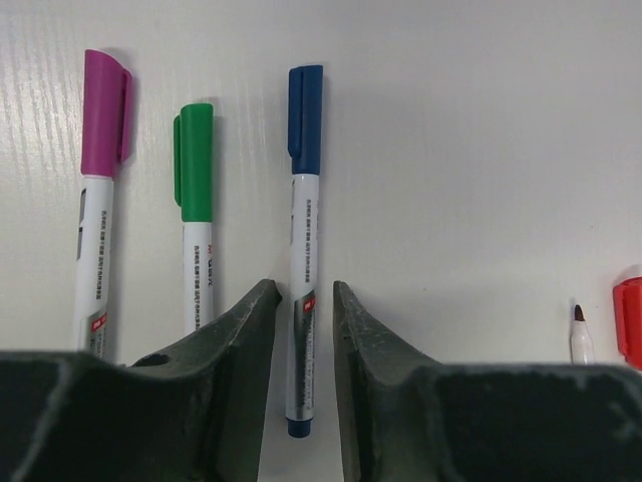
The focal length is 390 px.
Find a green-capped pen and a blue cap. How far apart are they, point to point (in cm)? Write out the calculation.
Green-capped pen: at (193, 125), depth ≈ 13.6 cm
Blue cap: at (306, 79), depth ≈ 14.2 cm
Difference across the image ≈ 4.3 cm
Depth difference = 14.2 - 13.6 = 0.6 cm
Total distance = sqrt(difference across the image^2 + depth difference^2) = sqrt(4.3^2 + 0.6^2) = 4.3 cm
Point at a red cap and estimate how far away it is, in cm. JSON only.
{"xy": [627, 293], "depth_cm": 17.2}
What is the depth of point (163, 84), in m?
0.142
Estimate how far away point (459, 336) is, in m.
0.165
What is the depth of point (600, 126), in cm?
17.3
